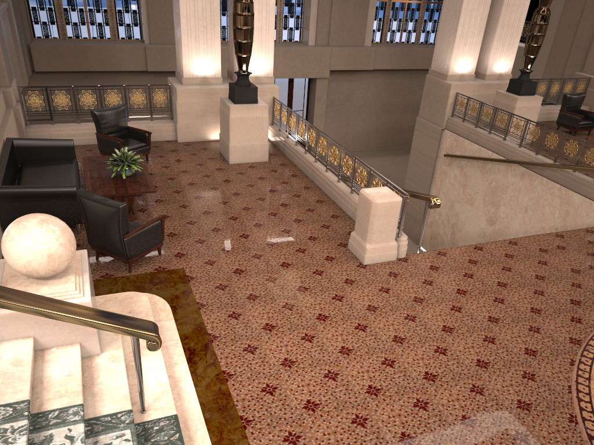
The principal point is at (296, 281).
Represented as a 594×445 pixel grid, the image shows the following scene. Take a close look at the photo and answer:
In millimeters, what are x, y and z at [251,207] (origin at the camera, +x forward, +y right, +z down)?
(7288, -649, -1048)

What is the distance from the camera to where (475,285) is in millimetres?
5858

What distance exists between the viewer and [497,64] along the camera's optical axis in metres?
11.5

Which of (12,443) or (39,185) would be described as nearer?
(12,443)

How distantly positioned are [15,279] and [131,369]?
1.11 meters

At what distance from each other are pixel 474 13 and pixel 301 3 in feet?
24.4

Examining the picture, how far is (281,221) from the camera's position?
6966 mm

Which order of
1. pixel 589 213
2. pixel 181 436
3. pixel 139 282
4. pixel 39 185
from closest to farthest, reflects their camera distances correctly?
pixel 181 436 < pixel 139 282 < pixel 39 185 < pixel 589 213

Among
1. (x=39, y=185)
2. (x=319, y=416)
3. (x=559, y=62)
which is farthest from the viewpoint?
(x=559, y=62)

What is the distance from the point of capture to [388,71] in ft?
59.9

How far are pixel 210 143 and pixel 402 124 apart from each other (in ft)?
39.2

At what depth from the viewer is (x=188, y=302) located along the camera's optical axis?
17.1 feet

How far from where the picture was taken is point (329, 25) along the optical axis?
16394 mm

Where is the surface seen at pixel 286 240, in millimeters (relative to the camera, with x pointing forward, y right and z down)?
(6501, -129, -514)

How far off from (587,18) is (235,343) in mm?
13807

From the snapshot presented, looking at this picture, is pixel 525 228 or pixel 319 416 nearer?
pixel 319 416

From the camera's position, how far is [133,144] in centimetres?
827

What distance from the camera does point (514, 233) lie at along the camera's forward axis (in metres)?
10.0

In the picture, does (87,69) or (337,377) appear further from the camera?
(87,69)

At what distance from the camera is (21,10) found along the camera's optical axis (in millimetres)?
13311

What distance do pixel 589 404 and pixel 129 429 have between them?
3722 millimetres

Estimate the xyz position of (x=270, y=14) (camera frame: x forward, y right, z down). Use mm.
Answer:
(9261, -478, -4842)

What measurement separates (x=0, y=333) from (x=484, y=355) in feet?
13.3
